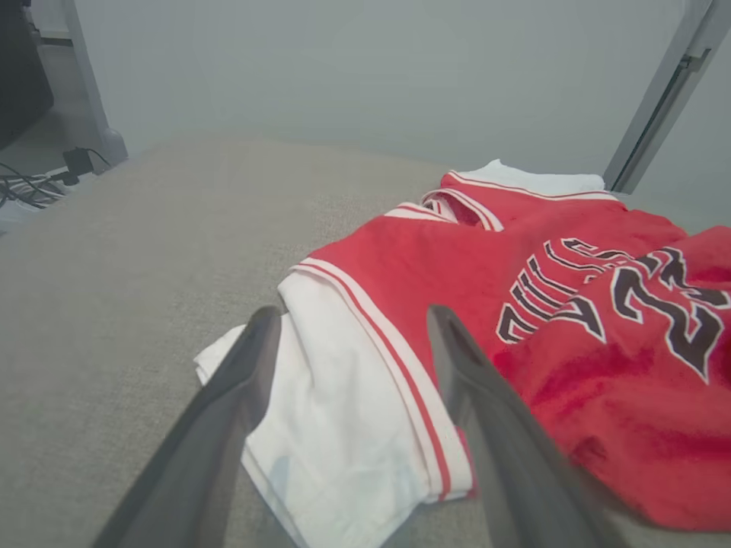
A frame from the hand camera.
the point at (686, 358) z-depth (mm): 196
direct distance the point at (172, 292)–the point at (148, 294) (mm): 14
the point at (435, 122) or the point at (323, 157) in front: point at (323, 157)
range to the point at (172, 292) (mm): 220
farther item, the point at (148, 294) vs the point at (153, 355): point at (148, 294)
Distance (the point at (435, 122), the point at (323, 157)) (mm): 344
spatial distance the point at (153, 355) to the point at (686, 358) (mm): 282
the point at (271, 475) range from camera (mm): 142
